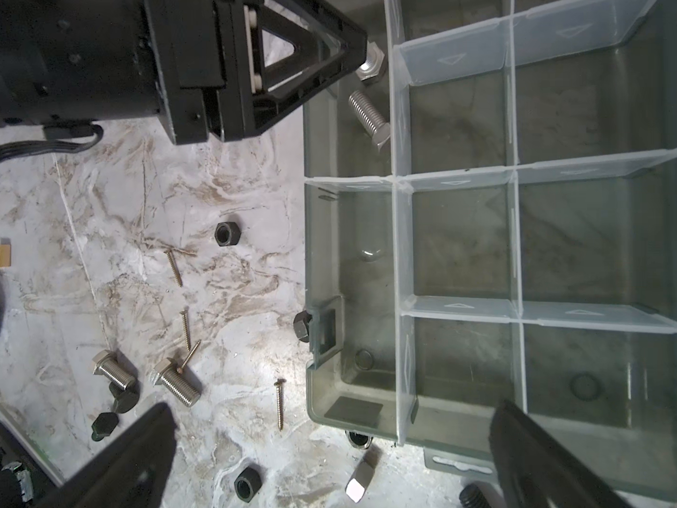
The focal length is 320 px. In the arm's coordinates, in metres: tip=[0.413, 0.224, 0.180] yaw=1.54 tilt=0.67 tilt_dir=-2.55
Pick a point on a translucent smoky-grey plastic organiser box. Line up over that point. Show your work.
Translucent smoky-grey plastic organiser box: at (499, 250)
Spot straight below the gripper: (405, 337)
Offset right in the image: about 0.053 m
Offset up in the image: about 0.048 m
Image right, in the arm's axes = (cos(yaw), sin(yaw)) = (cos(1.54), sin(1.54)) = (0.031, 1.000)
Image up, in the arm's axes = (-sin(yaw), cos(yaw)) = (-1.000, 0.031)
Move = offset right * image right + offset up * image up = 0.053 * (0.031, 1.000) + 0.048 * (-1.000, 0.031) = (-0.046, 0.054) m
Target = tip + move = (0.413, 0.224) + (-0.046, 0.054) = (0.367, 0.278) m
Length of the move = sqrt((-0.046)^2 + 0.054^2) = 0.071 m
Lined up to begin with (within 0.02 m)? 0.071 >= 0.02, so no
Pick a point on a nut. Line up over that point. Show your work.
Nut: at (297, 326)
Spot straight below the gripper: (405, 337)
Offset right in the image: about -0.092 m
Offset up in the image: about -0.007 m (measured in the arm's xy plane; from this camera angle, the point appears above the landing spot)
Image right, in the arm's axes = (cos(yaw), sin(yaw)) = (cos(1.54), sin(1.54)) = (0.031, 1.000)
Image up, in the arm's axes = (-sin(yaw), cos(yaw)) = (-1.000, 0.031)
Move = offset right * image right + offset up * image up = -0.092 * (0.031, 1.000) + (-0.007) * (-1.000, 0.031) = (0.004, -0.092) m
Target = tip + move = (0.413, 0.224) + (0.004, -0.092) = (0.417, 0.132) m
Length of the move = sqrt(0.004^2 + (-0.092)^2) = 0.092 m
Lined up to begin with (within 0.02 m)? 0.092 >= 0.02, so no
